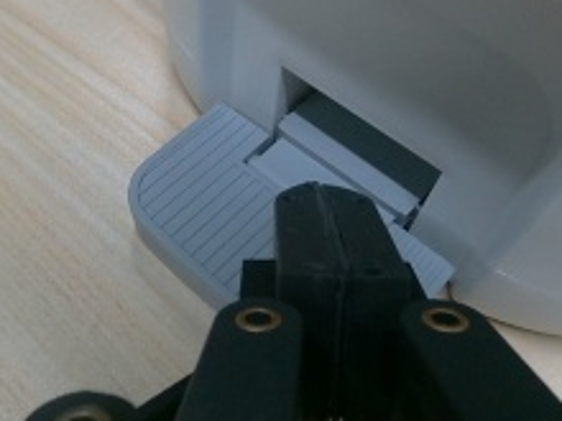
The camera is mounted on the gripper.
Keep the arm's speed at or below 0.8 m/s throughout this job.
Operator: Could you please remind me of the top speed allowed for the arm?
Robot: 0.8 m/s
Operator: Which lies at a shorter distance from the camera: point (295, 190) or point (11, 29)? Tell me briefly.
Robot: Closer: point (295, 190)
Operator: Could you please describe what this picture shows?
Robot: A black gripper is positioned over a grey ribbed pedal that extends from the base of a smooth, pale grey object on a light wood-grain surface.
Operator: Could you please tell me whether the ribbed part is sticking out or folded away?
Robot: Sticking out
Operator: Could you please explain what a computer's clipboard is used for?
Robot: It temporarily stores copied or cut data so that it can be pasted elsewhere.
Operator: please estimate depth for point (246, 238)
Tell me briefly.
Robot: Around 11.9 centimeters.
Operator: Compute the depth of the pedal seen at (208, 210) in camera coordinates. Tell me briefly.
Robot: The pedal seen at (208, 210) sits about 12.2 centimeters away.
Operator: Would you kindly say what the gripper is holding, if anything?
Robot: The gripper does not appear to be holding anything.
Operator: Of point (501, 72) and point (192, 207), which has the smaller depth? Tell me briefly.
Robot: The nearer one is point (501, 72).
